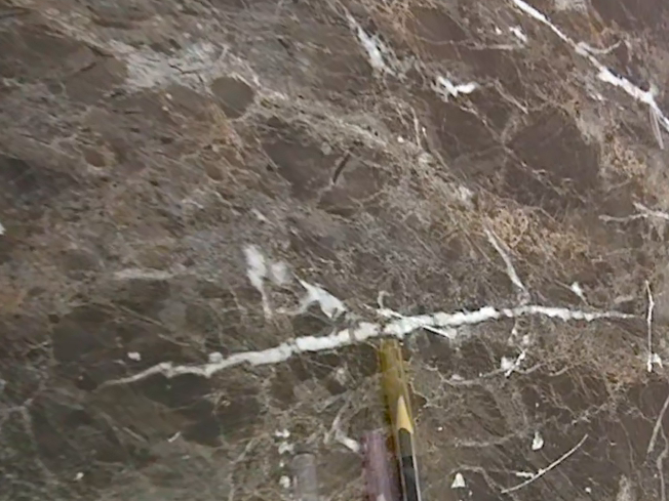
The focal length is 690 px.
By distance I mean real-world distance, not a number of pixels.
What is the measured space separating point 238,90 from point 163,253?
0.08m

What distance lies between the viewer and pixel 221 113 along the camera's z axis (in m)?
0.31

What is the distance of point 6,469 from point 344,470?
0.11 metres

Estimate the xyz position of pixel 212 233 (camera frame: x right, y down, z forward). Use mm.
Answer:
(-42, -3, 286)

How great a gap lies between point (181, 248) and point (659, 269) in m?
0.28

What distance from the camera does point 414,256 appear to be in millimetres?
324

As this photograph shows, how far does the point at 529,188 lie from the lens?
1.229ft

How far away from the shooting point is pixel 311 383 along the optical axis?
11.02 inches

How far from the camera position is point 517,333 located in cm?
33.6

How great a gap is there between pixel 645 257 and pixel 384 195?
185mm

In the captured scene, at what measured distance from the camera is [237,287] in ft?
0.93

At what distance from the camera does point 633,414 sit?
0.35m

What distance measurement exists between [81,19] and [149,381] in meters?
0.13

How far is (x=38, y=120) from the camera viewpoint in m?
0.27

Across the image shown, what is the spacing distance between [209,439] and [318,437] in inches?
1.59

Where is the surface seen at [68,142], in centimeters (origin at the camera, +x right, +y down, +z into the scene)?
(-8.5, -3.1, 27.6)

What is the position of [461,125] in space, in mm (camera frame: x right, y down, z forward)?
(67, -59, 366)

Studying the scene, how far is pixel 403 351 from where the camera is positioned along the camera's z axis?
30.3cm
